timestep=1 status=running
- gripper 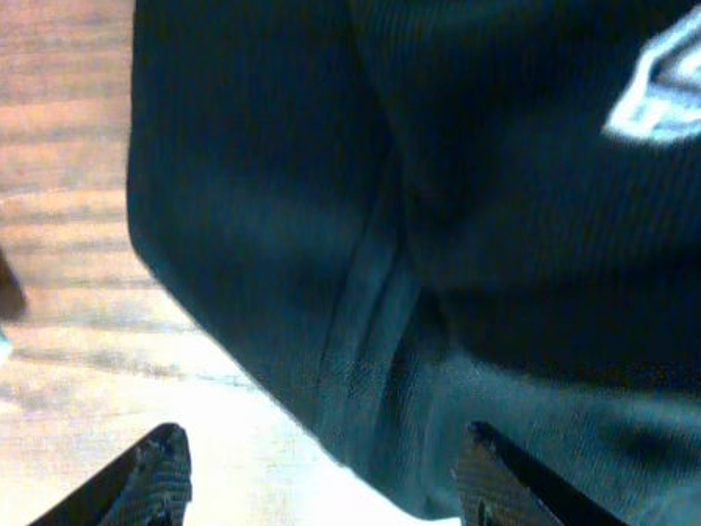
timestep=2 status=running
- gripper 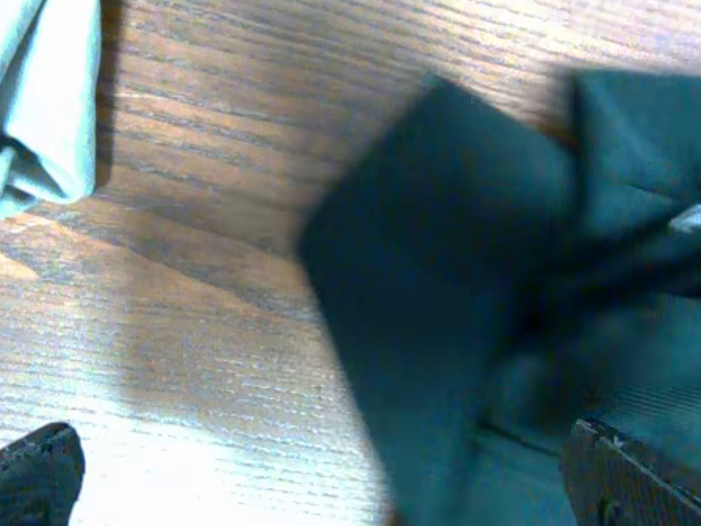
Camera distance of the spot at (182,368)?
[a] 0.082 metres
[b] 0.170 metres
b

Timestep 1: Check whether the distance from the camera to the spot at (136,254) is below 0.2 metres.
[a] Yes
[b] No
a

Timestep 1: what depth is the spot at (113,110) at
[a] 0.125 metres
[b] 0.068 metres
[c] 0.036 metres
a

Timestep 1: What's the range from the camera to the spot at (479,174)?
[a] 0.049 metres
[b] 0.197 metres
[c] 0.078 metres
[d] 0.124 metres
d

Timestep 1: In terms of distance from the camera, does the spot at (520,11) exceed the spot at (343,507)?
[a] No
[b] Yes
a

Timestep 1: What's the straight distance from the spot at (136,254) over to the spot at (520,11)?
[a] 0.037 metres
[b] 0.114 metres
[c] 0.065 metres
b

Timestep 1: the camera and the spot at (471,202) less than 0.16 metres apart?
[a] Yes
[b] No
a

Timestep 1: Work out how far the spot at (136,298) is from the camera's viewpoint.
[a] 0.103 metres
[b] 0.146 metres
b

